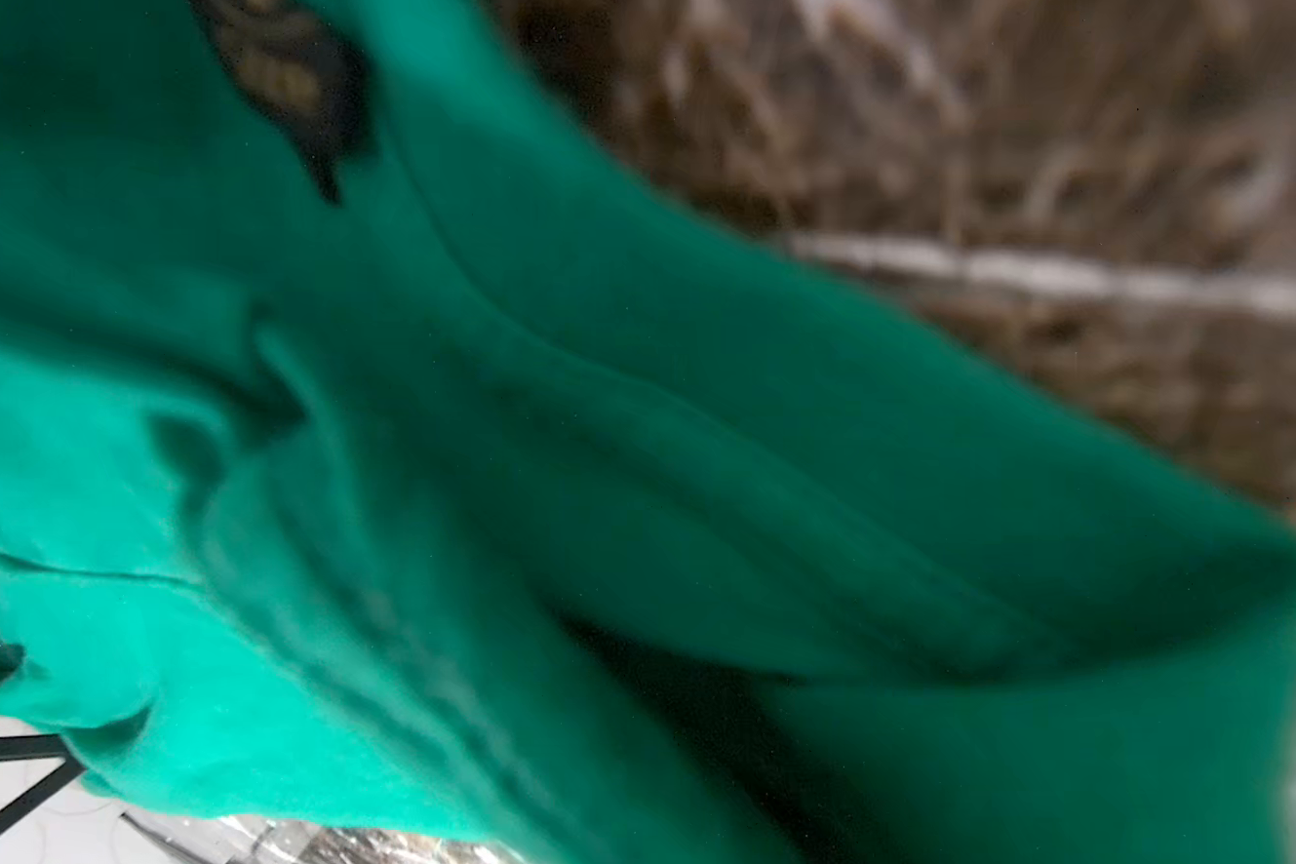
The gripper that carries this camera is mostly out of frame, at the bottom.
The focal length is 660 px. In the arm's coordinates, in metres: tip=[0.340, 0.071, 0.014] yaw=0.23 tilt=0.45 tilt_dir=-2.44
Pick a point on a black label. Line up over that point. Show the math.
Black label: pixel (282, 58)
Going straight down, the gripper lands at: (706, 801)
Gap right in the image ≈ -0.038 m
Gap up in the image ≈ 0.090 m
Image right, in the arm's axes = (cos(yaw), sin(yaw)) = (cos(0.23), sin(0.23)) = (0.974, 0.228)
Image up, in the arm's axes = (-sin(yaw), cos(yaw)) = (-0.228, 0.974)
Move = gap right · image right + gap up · image up = -0.038 · (0.974, 0.228) + 0.090 · (-0.228, 0.974) = (-0.058, 0.079) m
New position = tip + move = (0.340, 0.071) + (-0.058, 0.079) = (0.282, 0.150) m
Distance to move = √((-0.058)² + 0.079²) = 0.098 m
Lined up already (within 0.02 m)? 0.098 ≥ 0.02, so no
